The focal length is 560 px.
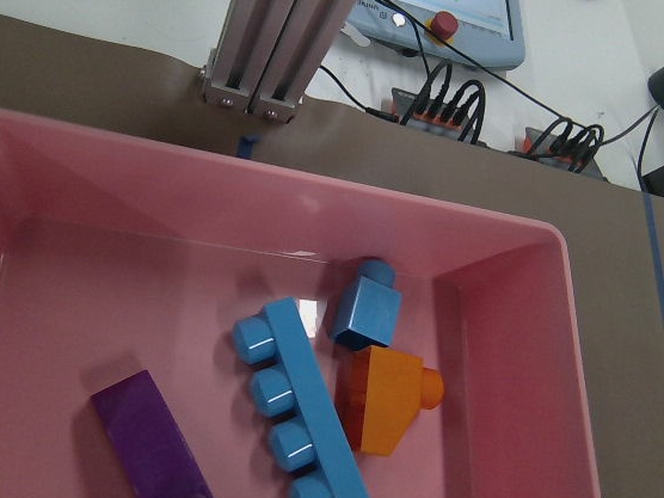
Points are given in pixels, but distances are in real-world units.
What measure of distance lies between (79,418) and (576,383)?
0.905ft

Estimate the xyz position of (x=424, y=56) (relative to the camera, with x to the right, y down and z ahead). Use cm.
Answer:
(10.4, -21.5, 61.8)

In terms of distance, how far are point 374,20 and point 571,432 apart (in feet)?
1.49

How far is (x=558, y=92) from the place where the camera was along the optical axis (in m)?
0.72

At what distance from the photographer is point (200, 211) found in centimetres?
32.3

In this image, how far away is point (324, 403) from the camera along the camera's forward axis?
0.32 m

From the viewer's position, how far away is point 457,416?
0.39 metres

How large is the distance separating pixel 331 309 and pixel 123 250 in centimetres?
13.9

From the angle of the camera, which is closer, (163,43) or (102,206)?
(102,206)

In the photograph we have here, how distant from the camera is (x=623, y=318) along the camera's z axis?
484mm

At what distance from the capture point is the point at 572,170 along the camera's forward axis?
57.9cm

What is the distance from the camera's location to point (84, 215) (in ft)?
1.07

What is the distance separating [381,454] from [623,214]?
1.170 feet

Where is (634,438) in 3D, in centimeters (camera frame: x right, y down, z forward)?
(24.4, 15.3, 44.5)

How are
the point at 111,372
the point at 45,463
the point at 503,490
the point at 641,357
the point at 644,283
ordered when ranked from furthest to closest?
the point at 644,283 → the point at 641,357 → the point at 503,490 → the point at 111,372 → the point at 45,463

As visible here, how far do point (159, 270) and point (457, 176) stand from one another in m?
0.26

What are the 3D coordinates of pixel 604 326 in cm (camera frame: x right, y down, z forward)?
(23.3, 6.6, 47.3)

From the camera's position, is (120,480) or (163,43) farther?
(163,43)

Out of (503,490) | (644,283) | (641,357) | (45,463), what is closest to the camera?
(45,463)

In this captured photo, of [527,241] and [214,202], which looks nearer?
[214,202]

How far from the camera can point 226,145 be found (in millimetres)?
392

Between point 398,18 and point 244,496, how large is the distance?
0.50 m

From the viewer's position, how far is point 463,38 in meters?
0.63
